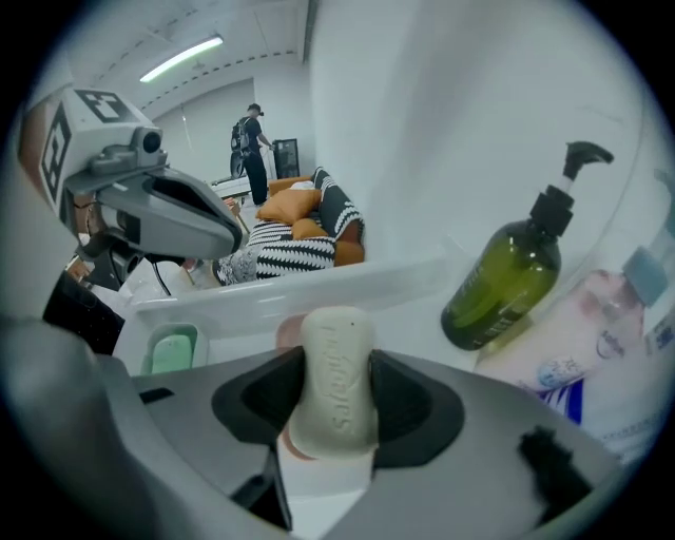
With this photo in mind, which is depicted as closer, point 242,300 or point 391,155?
point 242,300

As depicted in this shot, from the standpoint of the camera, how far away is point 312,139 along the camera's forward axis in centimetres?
244.7

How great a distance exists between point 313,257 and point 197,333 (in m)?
0.501

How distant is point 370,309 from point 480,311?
104 mm

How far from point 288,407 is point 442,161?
1.115 ft

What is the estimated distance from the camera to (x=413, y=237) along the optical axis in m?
0.315

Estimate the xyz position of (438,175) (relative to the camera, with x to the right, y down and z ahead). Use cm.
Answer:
(16.4, -15.8, 21.2)

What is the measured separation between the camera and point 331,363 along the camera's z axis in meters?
0.087

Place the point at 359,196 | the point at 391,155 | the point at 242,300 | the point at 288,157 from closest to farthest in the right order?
1. the point at 242,300
2. the point at 391,155
3. the point at 359,196
4. the point at 288,157

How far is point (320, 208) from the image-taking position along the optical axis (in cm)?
111.8

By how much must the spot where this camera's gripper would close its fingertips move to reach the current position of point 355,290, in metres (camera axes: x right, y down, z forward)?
(0.026, -0.032, 0.065)

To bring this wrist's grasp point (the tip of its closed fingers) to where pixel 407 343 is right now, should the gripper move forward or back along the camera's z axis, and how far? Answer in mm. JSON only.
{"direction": "forward", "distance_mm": 37}

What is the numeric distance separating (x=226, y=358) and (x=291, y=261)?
49.4 cm

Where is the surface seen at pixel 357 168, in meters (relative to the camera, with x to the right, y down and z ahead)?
(0.078, -0.434, 0.594)

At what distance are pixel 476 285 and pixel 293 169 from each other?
120.27 inches

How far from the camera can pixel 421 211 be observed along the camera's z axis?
0.903 feet

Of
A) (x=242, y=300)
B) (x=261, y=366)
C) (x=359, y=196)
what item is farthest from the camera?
(x=359, y=196)

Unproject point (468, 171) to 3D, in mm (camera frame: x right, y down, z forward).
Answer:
(175, -134, 155)

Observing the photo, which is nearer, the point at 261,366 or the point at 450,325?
the point at 261,366

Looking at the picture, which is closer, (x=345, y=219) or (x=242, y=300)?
(x=242, y=300)

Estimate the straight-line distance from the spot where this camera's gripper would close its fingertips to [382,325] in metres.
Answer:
0.074

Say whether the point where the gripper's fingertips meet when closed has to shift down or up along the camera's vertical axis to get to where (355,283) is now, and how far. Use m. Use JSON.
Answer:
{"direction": "up", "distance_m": 0.040}

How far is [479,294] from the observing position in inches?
3.93

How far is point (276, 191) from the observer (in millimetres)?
1737

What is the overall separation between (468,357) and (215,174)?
3920mm

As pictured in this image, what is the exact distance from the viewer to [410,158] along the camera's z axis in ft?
0.875

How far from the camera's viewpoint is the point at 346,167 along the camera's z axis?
29.02 inches
